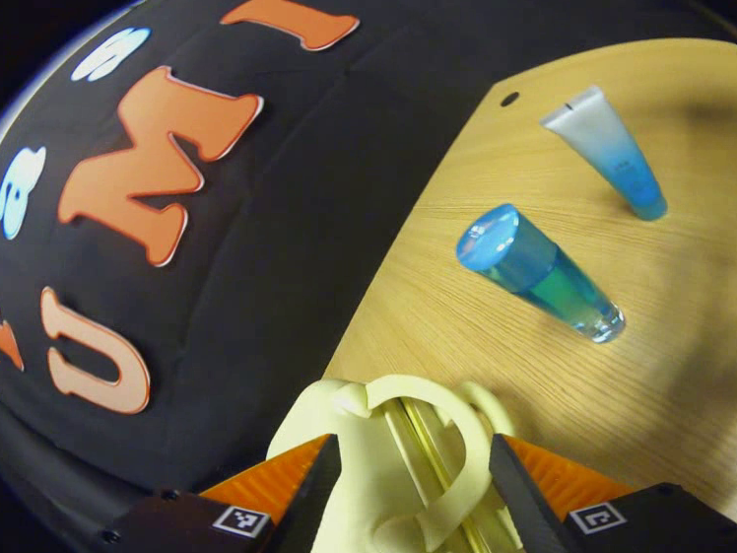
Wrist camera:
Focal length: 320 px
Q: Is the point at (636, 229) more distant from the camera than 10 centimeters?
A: Yes
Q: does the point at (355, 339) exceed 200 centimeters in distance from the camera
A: No
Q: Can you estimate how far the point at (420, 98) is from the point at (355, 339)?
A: 59.1 centimeters
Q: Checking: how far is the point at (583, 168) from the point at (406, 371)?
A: 37.1 centimeters
